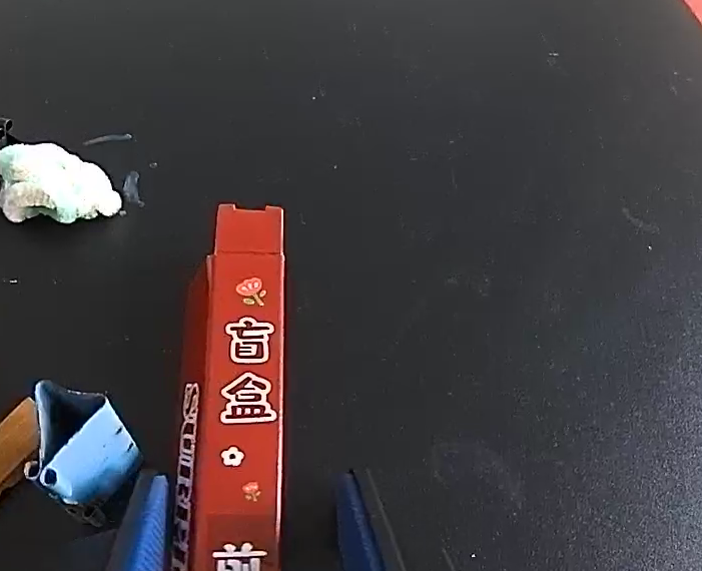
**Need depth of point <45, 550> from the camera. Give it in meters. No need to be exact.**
I'd say 0.11 meters.

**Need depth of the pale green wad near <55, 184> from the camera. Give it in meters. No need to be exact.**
I'd say 0.15 meters.

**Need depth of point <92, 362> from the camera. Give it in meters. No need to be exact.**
I'd say 0.14 meters.

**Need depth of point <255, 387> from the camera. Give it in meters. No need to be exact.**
I'd say 0.12 meters.

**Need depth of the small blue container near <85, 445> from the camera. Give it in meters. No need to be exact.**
I'd say 0.10 meters.

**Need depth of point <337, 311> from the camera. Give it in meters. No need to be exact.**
I'd say 0.15 meters.

